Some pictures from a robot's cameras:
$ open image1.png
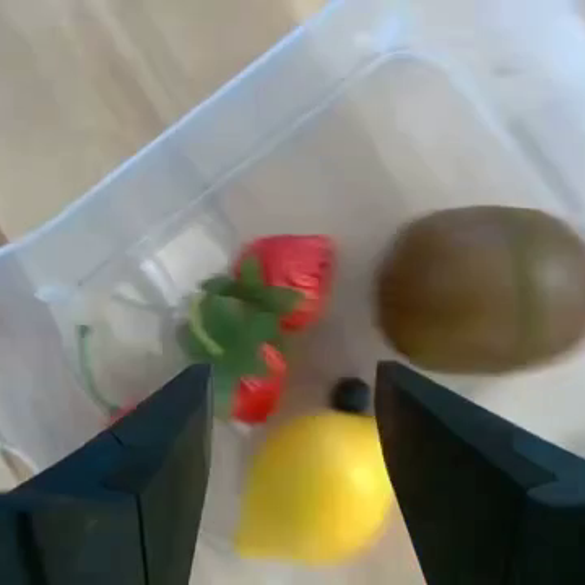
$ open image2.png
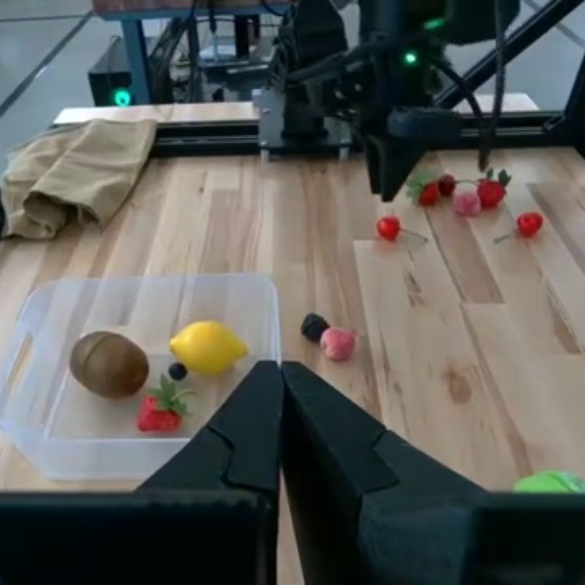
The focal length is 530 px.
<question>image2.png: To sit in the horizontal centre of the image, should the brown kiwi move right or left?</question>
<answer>right</answer>
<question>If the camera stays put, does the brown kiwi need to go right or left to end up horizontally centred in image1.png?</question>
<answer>left</answer>
